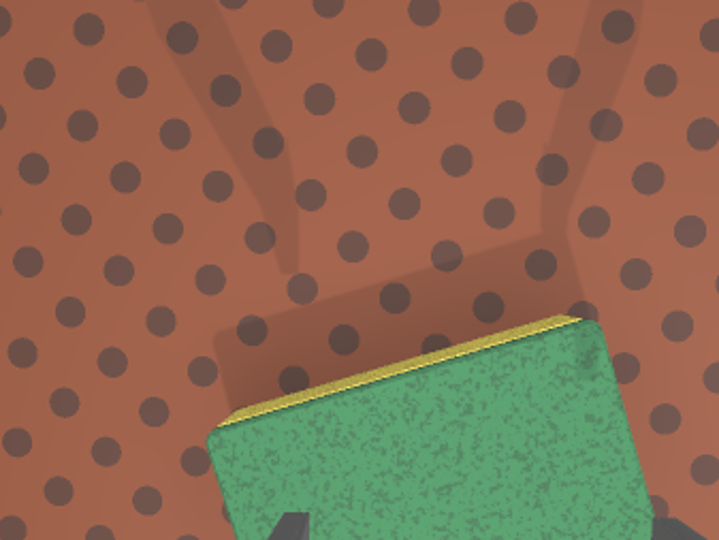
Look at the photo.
Q: the depth at pixel (x=410, y=195)?
A: 197 millimeters
Q: the depth at pixel (x=638, y=161)?
A: 194 millimeters
Q: the depth at the sponge at (x=444, y=487)?
A: 163 millimeters
Q: the depth at pixel (x=653, y=220)?
A: 193 millimeters
Q: the depth at pixel (x=133, y=489)?
A: 199 millimeters
Q: the depth at pixel (x=216, y=75)?
A: 201 millimeters
